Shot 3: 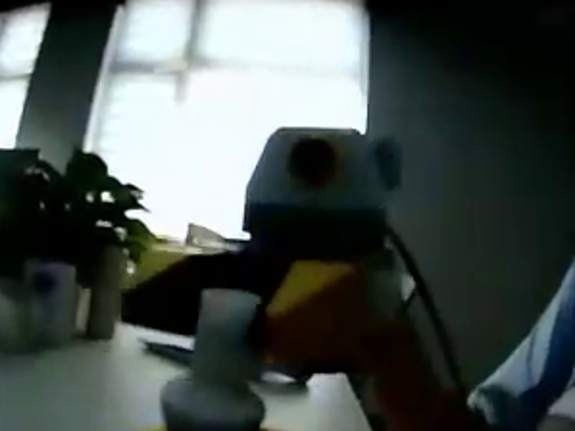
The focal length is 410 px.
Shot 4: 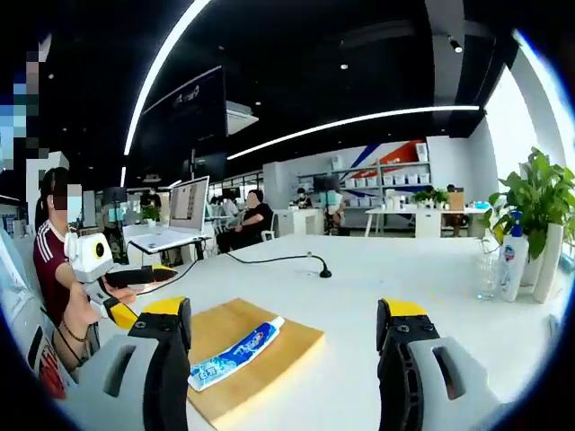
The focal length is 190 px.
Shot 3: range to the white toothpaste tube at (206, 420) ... 0.09 m
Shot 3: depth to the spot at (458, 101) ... 2.43 m
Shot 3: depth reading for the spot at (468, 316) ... 2.30 m
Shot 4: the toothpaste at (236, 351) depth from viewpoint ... 0.20 m
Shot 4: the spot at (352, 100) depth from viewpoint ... 3.10 m
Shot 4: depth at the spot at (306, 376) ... 0.18 m
